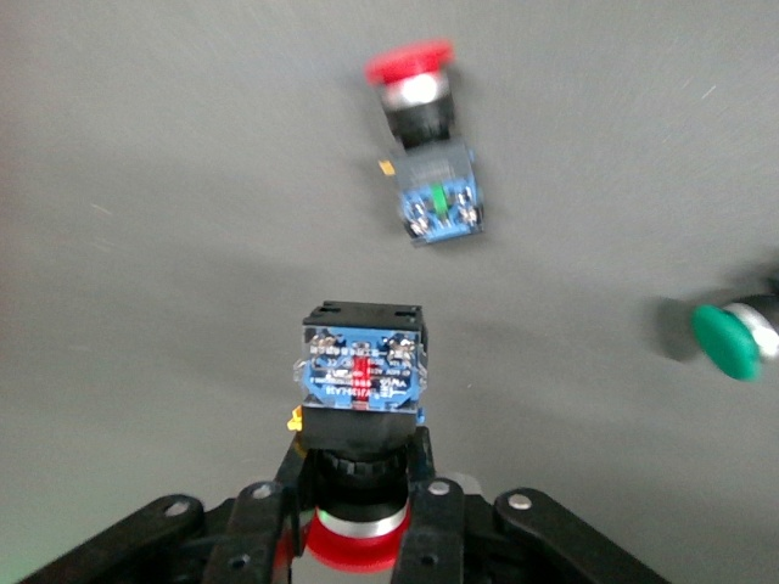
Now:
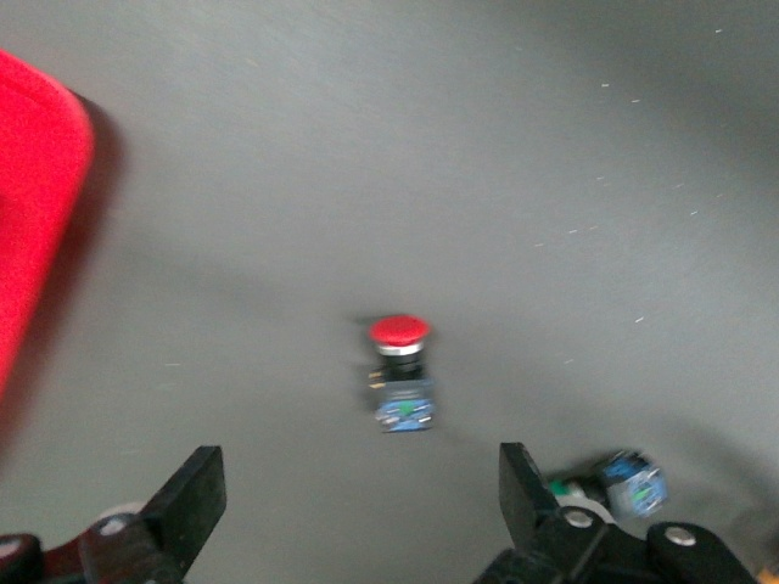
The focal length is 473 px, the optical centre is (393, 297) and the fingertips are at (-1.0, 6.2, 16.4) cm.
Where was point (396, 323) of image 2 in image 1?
[401, 52]
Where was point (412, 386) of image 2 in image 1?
[442, 158]
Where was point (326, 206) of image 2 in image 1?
out of view
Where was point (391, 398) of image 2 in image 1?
[415, 185]
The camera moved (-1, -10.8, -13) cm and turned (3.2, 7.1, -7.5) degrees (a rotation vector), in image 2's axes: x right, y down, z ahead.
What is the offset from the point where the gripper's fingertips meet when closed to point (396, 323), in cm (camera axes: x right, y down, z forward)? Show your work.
Match in image 1: (401, 52)
Lens distortion: small
With the camera's turn undone = (401, 52) rotated by (-3.2, -7.1, 7.5) degrees = (372, 83)
Shift in y = 83 - 323 = -240 px
Pixels from centre = 83 - 297 = -214 px
Depth = (focal length * move down - pixels from centre * move ahead) / shift = (473 * (-10.8) - (-214) * (-13)) / (-240) = (-5108.4 - 2782) / (-240) = -7890.4 / (-240) = 32.9 cm
Right of the camera = (x - centre x) * depth / focal length = (396 - 393) * 32.9 / 473 = 0.2 cm
Down from the camera = (y - centre y) * depth / focal length = (323 - 297) * 32.9 / 473 = 1.8 cm
Offset = (right, down, depth) - fingertips = (0.2, 1.8, 32.9) - (-1.0, 6.2, 16.4) = (1.2, -4.4, 16.5) cm
Is that point where the fingertips would close? no
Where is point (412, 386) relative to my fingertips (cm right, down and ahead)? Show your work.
Match in image 1: (442, 158)
Lens distortion: small
With the camera's turn undone = (442, 158) rotated by (-3.2, -7.1, 7.5) degrees = (399, 191)
Shift in y = 191 - 386 = -195 px
Pixels from centre = 191 - 297 = -106 px
Depth = (focal length * move down - pixels from centre * move ahead) / shift = (473 * (-10.8) - (-106) * (-13)) / (-195) = (-5108.4 - 1378) / (-195) = -6486.4 / (-195) = 33.3 cm
Right of the camera = (x - centre x) * depth / focal length = (412 - 393) * 33.3 / 473 = 1.3 cm
Down from the camera = (y - centre y) * depth / focal length = (386 - 297) * 33.3 / 473 = 6.3 cm
Offset = (right, down, depth) - fingertips = (1.3, 6.3, 33.3) - (-1.0, 6.2, 16.4) = (2.3, 0.1, 16.9) cm
Is that point where the fingertips would close? no
